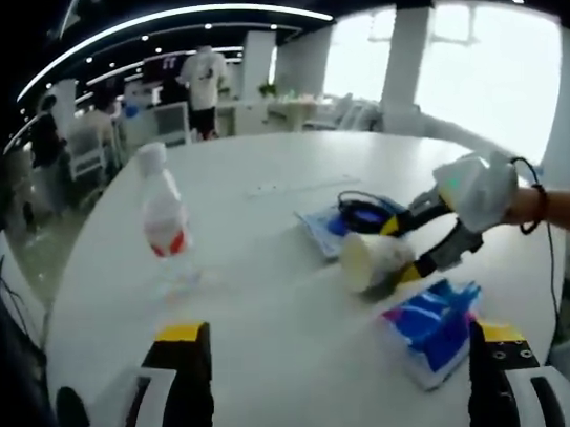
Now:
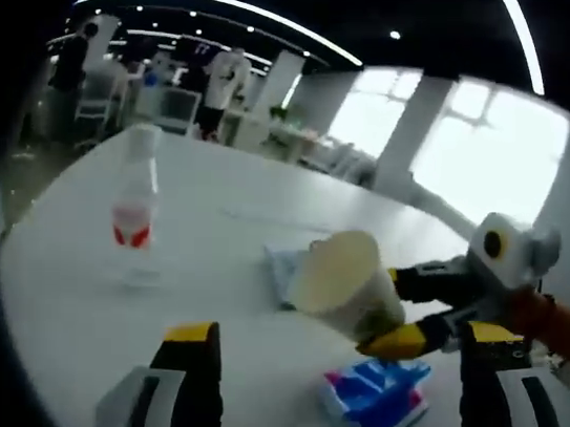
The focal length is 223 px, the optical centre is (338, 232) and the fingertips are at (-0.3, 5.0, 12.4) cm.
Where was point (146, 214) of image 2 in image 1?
[176, 221]
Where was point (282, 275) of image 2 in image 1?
[320, 232]
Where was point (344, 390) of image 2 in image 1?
[404, 325]
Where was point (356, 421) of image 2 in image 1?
[421, 352]
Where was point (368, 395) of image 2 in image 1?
[428, 324]
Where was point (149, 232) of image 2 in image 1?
[184, 236]
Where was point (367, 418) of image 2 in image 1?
[431, 347]
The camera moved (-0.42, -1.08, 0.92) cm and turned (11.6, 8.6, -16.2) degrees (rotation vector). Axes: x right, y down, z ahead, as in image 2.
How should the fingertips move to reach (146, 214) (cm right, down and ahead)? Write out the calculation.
Same point in image 1: (176, 221)
Lens distortion: too large to triangulate
Depth by eye ≈ 14.8 cm
Right of the camera ≈ -17.6 cm
Down from the camera ≈ -1.6 cm
Offset = (right, down, depth) − fingertips = (-17.6, -1.6, 14.8) − (-0.3, 5.0, 12.4) = (-17.3, -6.6, 2.4) cm
Would the fingertips close on that exact spot? no
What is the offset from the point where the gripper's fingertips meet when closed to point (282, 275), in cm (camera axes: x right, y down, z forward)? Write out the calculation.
Same point in image 1: (320, 232)
Lens distortion: small
Corrected for the turn = (320, 232) rotated by (-11.6, -8.6, 16.2) degrees = (280, 268)
Parallax in y = 268 − 275 = -7 px, too small to triangulate
Depth by eye ≈ 31.9 cm
Right of the camera ≈ -8.2 cm
Down from the camera ≈ 6.4 cm
Offset = (right, down, depth) − fingertips = (-8.2, 6.4, 31.9) − (-0.3, 5.0, 12.4) = (-7.9, 1.4, 19.5) cm
Would the fingertips close on that exact spot? no
